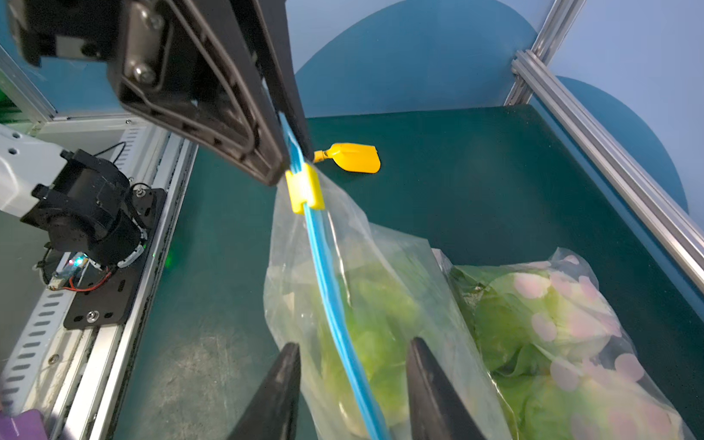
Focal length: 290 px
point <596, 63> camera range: 513 mm
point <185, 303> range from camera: 390 mm
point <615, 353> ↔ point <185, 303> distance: 491 mm
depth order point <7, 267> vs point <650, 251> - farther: point <650, 251>
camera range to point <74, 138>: 547 mm
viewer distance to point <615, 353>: 303 mm
